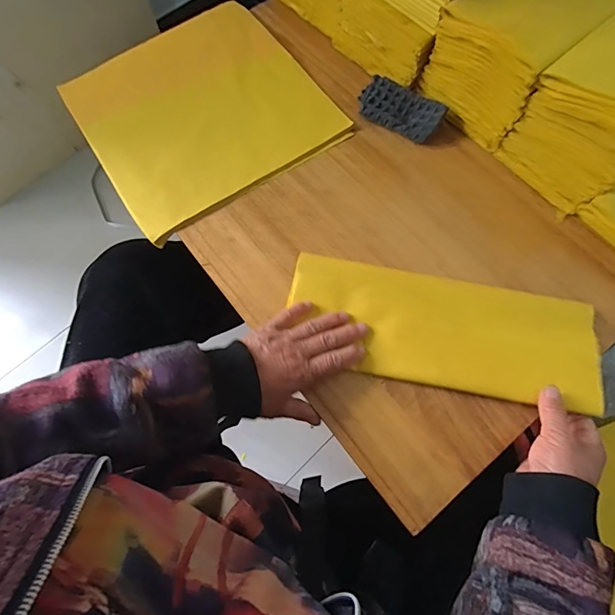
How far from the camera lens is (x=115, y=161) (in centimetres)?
50.9

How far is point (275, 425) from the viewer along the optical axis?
82.9 centimetres

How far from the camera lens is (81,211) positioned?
109.4cm

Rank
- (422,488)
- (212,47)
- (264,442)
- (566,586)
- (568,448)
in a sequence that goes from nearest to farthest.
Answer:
(566,586)
(568,448)
(422,488)
(212,47)
(264,442)

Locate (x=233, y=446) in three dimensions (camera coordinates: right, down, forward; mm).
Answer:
(-151, 286, 817)

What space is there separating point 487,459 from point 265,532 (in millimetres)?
220

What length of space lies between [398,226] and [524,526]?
31.9 cm

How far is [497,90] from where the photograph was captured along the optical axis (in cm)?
43.6

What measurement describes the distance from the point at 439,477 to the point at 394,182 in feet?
1.109

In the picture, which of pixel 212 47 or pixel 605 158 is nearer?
pixel 605 158

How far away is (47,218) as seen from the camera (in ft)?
3.527

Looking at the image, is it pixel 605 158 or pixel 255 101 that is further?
pixel 255 101

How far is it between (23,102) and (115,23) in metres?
0.292

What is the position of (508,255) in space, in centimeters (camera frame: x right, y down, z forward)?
(23.5, -6.1, 46.1)

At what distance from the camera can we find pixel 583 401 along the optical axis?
37.4 cm

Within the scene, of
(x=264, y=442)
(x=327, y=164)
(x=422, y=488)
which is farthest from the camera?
(x=264, y=442)

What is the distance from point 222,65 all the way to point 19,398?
1.585 ft

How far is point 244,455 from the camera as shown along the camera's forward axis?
2.694 ft

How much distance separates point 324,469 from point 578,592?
1.875 ft

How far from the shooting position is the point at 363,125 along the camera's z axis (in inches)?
20.40

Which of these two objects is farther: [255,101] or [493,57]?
[255,101]

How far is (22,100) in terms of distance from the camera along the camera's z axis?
0.907 meters

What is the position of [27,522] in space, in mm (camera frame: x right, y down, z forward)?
(-130, 100, 186)
